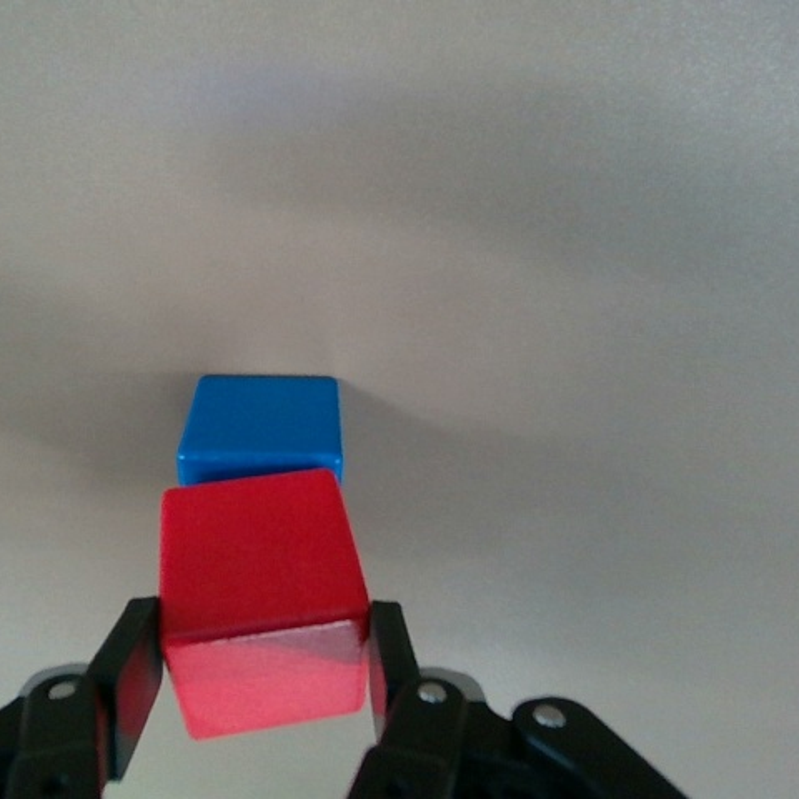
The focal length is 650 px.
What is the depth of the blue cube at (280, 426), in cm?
20.4
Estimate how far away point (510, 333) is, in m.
0.218
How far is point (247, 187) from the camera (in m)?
0.193
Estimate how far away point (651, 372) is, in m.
0.226
